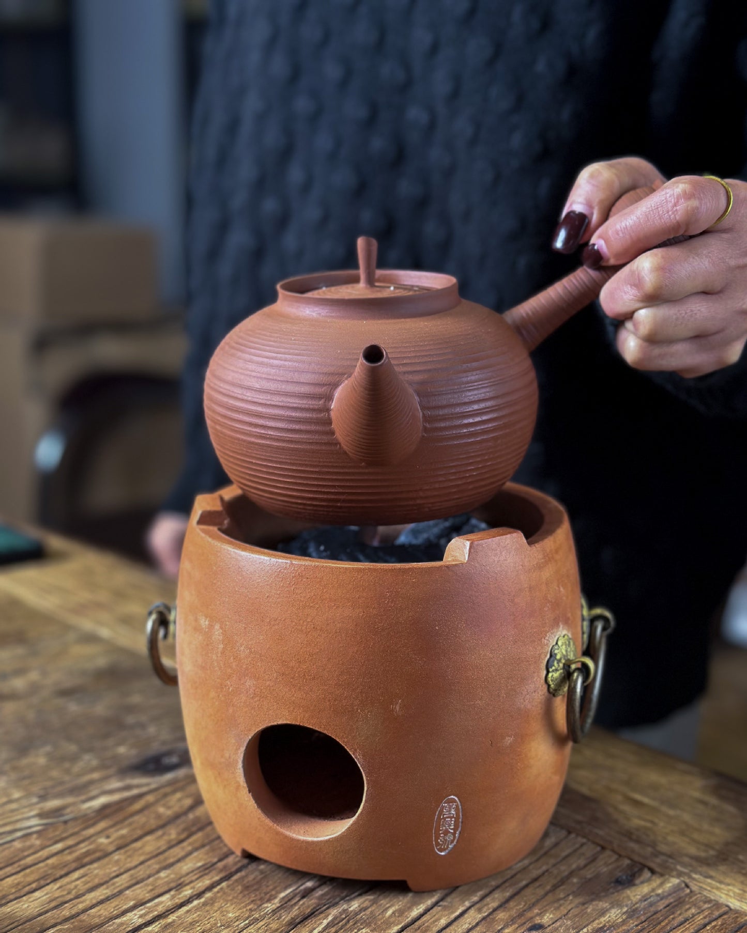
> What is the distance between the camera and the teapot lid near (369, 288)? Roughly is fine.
Around 0.63 metres.
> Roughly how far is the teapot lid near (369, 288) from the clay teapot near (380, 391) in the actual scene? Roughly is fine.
They're about 0.08 metres apart.
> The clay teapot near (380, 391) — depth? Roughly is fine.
Looks like 0.56 metres.
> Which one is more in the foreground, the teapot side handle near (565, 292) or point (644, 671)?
Going with the teapot side handle near (565, 292).
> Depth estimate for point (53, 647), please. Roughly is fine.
It's about 0.81 metres away.
